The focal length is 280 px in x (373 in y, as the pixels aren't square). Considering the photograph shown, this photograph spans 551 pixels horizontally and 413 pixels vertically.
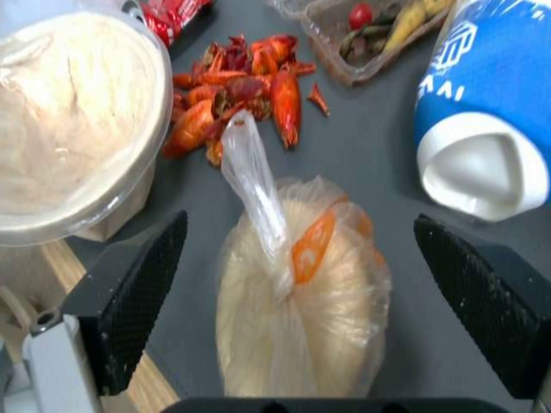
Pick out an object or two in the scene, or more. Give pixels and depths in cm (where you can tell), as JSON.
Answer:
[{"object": "bun", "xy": [298, 297], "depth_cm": 9.5}, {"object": "blue-white tub", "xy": [488, 115]}]

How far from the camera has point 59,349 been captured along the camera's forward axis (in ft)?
0.202

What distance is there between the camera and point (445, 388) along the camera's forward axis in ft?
0.457

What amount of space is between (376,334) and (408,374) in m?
0.055

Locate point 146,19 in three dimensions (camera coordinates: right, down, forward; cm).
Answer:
(-13.8, -14.9, 29.3)

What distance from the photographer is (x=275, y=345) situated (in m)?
0.094

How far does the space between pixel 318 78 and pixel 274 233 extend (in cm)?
20.4

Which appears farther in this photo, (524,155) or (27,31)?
(27,31)

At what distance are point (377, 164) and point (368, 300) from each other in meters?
0.127

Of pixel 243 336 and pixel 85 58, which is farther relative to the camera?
pixel 85 58

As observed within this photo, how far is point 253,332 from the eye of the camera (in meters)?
0.106

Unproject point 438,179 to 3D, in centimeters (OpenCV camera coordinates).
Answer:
(10.1, -1.3, 17.2)

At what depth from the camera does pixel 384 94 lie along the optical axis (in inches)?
9.84

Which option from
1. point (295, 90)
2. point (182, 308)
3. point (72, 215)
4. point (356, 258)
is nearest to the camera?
point (356, 258)

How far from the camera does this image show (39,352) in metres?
0.061

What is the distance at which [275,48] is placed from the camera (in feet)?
0.879

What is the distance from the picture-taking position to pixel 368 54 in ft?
0.848

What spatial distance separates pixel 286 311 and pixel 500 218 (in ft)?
0.482
